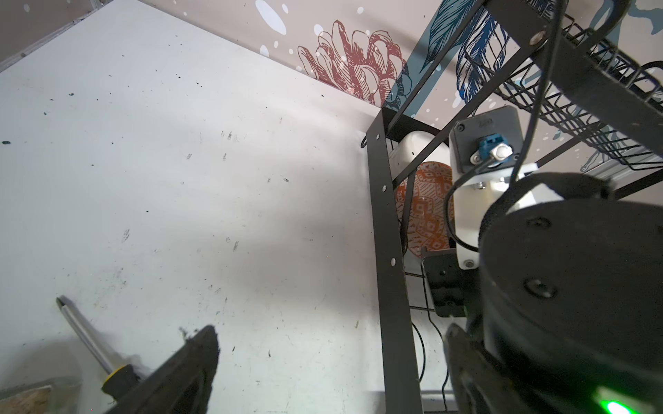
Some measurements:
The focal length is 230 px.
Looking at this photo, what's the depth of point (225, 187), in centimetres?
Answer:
Approx. 28.6 centimetres.
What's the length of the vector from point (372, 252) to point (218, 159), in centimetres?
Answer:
Approx. 23.5 centimetres.
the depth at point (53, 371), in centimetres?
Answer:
Approx. 16.6 centimetres.
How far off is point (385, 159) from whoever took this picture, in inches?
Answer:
Approx. 12.7 inches.
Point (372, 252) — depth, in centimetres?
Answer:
Approx. 32.0 centimetres.
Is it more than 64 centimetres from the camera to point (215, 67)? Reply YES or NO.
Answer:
NO.
